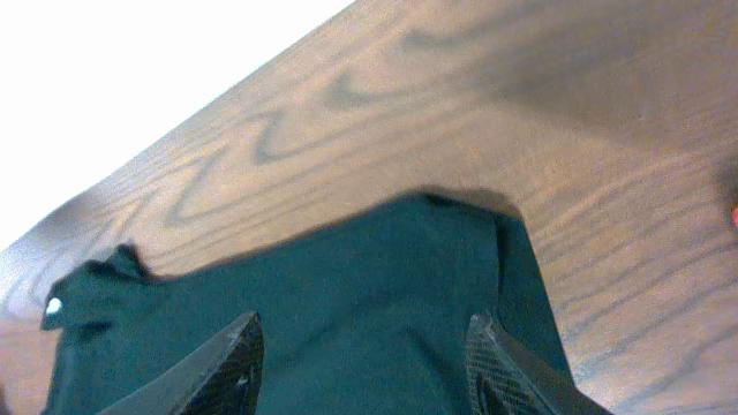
Tell me how far into the scene the dark fabric located at <367, 292> sits, measured from the camera. Use mm. Answer in a sentence.
=> That's 281 millimeters.
